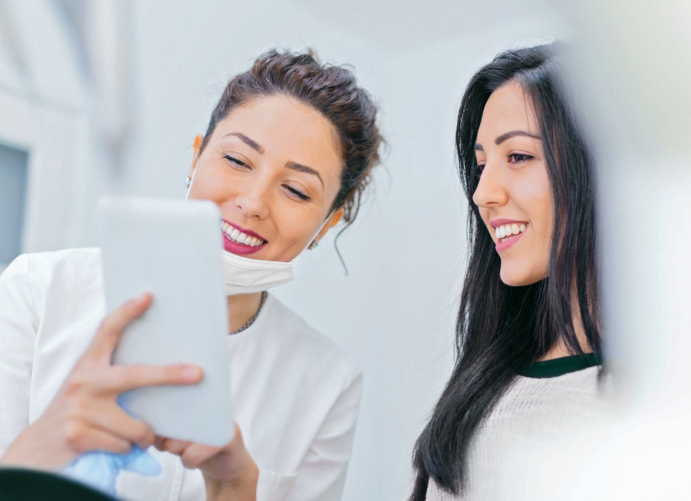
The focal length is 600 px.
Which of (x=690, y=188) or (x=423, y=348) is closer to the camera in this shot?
(x=690, y=188)

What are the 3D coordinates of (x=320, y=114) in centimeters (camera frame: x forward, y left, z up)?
(92, 4, 21)

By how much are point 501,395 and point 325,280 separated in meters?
0.47

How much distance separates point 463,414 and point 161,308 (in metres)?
0.38

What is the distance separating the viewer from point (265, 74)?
937 millimetres

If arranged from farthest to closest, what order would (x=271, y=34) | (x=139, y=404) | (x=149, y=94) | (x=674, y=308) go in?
(x=271, y=34) > (x=149, y=94) > (x=674, y=308) > (x=139, y=404)

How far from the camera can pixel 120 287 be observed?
503 mm

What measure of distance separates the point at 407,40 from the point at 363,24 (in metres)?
0.10

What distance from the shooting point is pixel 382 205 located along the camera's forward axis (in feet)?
3.38

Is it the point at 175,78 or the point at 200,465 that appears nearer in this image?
the point at 200,465

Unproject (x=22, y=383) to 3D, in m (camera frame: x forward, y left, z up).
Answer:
(0.75, 0.40, -0.17)

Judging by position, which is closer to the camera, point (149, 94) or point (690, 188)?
point (690, 188)

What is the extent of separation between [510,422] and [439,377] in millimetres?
203

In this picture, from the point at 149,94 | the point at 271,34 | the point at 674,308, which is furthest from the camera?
the point at 271,34

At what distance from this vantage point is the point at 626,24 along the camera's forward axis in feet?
2.24

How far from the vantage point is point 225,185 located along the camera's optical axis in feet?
2.66

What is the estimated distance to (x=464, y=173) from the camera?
31.5 inches

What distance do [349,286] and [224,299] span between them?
572 mm

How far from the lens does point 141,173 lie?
0.81 m

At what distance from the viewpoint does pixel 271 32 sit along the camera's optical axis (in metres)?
1.04

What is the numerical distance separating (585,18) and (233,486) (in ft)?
2.21

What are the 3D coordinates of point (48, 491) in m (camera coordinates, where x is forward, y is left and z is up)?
(0.40, 0.20, -0.16)

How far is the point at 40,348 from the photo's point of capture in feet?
2.48
